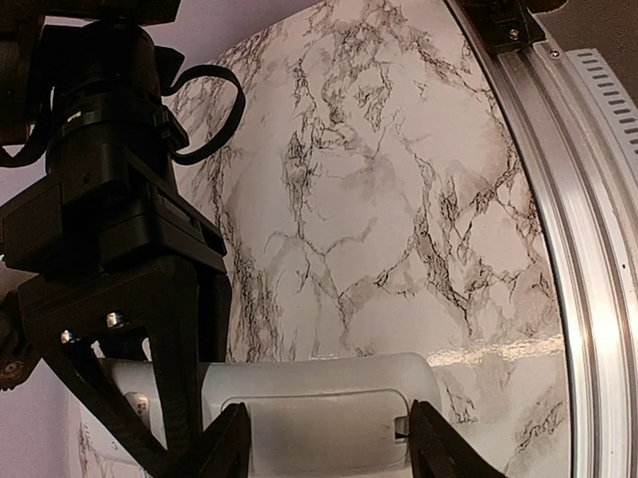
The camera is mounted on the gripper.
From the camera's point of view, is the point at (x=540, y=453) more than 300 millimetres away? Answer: No
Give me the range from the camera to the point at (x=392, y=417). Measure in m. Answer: Maybe 0.096 metres.
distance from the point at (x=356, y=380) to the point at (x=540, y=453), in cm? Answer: I get 17.0 centimetres.
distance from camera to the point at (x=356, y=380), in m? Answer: Around 0.101 metres.
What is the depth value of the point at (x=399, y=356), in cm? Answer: That's 11.1 centimetres.
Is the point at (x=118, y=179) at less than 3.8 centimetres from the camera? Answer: No
